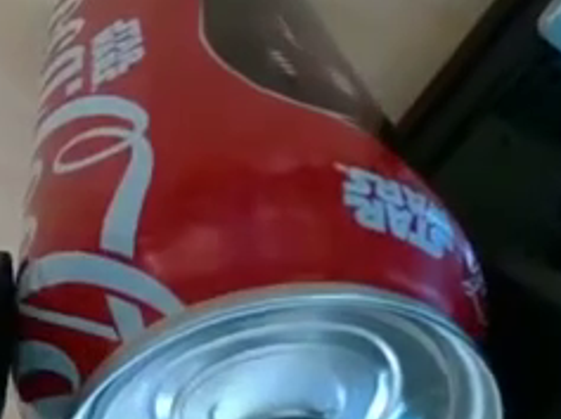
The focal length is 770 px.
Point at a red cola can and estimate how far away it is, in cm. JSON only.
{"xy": [254, 382], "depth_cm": 8.4}
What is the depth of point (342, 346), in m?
0.08
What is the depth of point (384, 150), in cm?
9.9
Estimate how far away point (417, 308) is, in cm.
8.2
